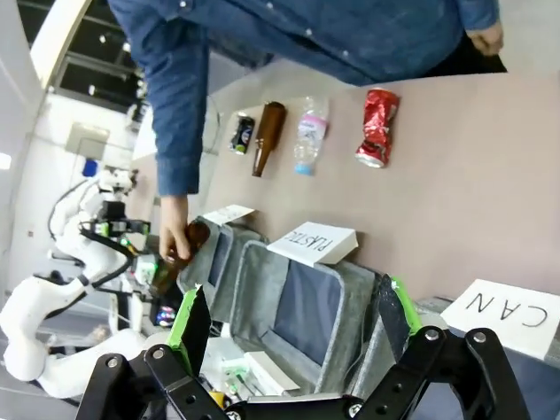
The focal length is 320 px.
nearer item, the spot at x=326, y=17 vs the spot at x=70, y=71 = spot at x=326, y=17
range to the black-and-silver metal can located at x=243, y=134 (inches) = 36.2
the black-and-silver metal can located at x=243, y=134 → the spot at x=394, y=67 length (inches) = 20.5
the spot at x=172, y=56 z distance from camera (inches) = 20.3
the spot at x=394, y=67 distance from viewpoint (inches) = 19.7
